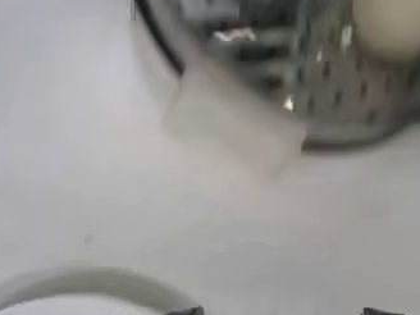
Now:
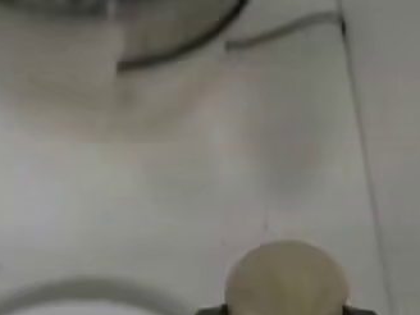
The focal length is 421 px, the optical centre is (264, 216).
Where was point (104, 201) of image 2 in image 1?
[206, 209]
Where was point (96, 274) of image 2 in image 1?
[173, 274]
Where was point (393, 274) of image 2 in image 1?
out of view
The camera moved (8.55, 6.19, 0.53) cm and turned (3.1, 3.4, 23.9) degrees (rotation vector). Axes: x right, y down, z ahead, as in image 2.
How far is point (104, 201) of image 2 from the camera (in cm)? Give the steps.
Same point in image 1: (206, 209)
Lens distortion: small
Without the rotation = (206, 209) rotated by (-3.1, -3.4, -23.9) degrees = (188, 261)
Parallax in x = 188 - 104 = 84 px
Pixels from centre = 188 - 264 = -76 px
Depth = (focal length × move right - pixels from centre × move ahead) / parallax = (421 × 8.55 - (-76) × 0.53) / 84 = (3599.55 - (-40.28)) / 84 = 3639.83 / 84 = 43.3 cm
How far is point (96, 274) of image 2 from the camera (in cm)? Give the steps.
Same point in image 1: (173, 274)
Lens distortion: small
Without the rotation = (173, 274) rotated by (-3.1, -3.4, -23.9) degrees = (183, 336)
Parallax in x = 183 - 96 = 87 px
Pixels from centre = 183 - 264 = -81 px
Depth = (focal length × move right - pixels from centre × move ahead) / parallax = (421 × 8.55 - (-81) × 0.53) / 87 = (3599.55 - (-42.93)) / 87 = 3642.48 / 87 = 41.9 cm
